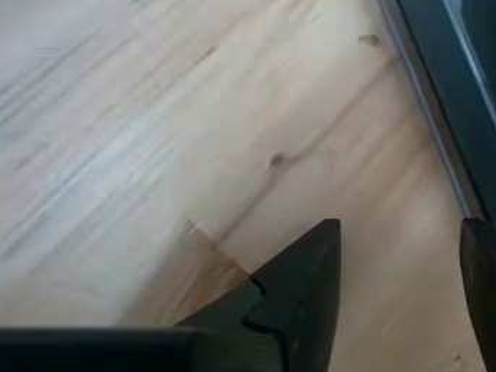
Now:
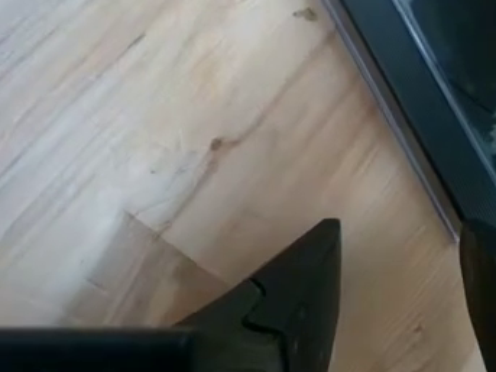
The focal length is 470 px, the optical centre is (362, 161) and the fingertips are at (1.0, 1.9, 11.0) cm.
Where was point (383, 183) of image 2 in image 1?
[433, 210]
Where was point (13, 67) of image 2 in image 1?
[91, 70]
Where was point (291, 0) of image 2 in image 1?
[357, 24]
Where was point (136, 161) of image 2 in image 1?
[201, 170]
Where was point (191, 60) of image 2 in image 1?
[259, 75]
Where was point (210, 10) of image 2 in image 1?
[280, 28]
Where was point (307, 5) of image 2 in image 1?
[372, 30]
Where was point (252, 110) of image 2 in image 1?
[313, 130]
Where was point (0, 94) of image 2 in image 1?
[77, 96]
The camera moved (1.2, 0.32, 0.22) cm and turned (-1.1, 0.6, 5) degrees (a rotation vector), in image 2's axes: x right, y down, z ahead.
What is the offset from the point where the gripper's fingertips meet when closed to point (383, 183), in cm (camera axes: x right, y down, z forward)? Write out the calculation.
Match in image 1: (433, 210)
Lens distortion: small
Without the rotation = (433, 210) rotated by (1.1, -0.6, -5) degrees = (431, 195)
Shift in x = 431 - 383 = 48 px
Pixels from centre = 431 - 362 = 69 px
Depth = (focal length * move right - pixels from centre * move ahead) / shift = (470 * 1.2 - 69 * 0.22) / 48 = (564 - 15.18) / 48 = 548.82 / 48 = 11.4 cm
Right of the camera = (x - centre x) * depth / focal length = (383 - 362) * 11.4 / 470 = 0.5 cm
Down from the camera = (y - centre y) * depth / focal length = (183 - 161) * 11.4 / 470 = 0.5 cm
Offset = (right, down, depth) - fingertips = (0.5, 0.5, 11.4) - (1.0, 1.9, 11.0) = (-0.5, -1.4, 0.4) cm
Would the fingertips close on that exact spot? maybe
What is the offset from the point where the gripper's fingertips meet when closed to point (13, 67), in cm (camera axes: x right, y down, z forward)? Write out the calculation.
Match in image 1: (91, 70)
Lens distortion: small
Without the rotation = (91, 70) rotated by (1.1, -0.6, -5) degrees = (76, 84)
Shift in x = 76 - 13 = 63 px
Pixels from centre = 76 - 362 = -286 px
Depth = (focal length * move right - pixels from centre * move ahead) / shift = (470 * 1.2 - (-286) * 0.22) / 63 = (564 - (-62.92)) / 63 = 626.92 / 63 = 10.0 cm
Right of the camera = (x - centre x) * depth / focal length = (13 - 362) * 10.0 / 470 = -7.4 cm
Down from the camera = (y - centre y) * depth / focal length = (67 - 161) * 10.0 / 470 = -2.0 cm
Offset = (right, down, depth) - fingertips = (-7.4, -2.0, 10.0) - (1.0, 1.9, 11.0) = (-8.4, -3.9, -1.0) cm
Would the fingertips close on that exact spot? no
